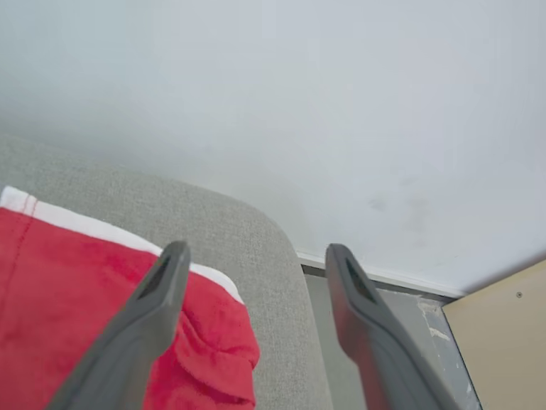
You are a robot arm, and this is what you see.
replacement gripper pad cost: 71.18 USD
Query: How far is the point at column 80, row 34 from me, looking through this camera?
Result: Approximately 33.7cm.
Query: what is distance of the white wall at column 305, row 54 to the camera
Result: About 39.1cm from the camera.
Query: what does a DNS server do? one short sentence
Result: It translates domain names into IP addresses.
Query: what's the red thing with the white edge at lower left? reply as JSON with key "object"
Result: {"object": "red cloth with white trim"}
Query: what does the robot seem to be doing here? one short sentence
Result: It seems to be reaching to pick up or arrange a piece of fabric.
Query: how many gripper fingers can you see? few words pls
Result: Two gripper fingers
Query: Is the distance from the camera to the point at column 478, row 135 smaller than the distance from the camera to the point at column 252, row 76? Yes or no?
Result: no
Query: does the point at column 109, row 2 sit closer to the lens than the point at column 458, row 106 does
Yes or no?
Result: yes
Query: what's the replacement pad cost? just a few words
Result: 71.18 USD
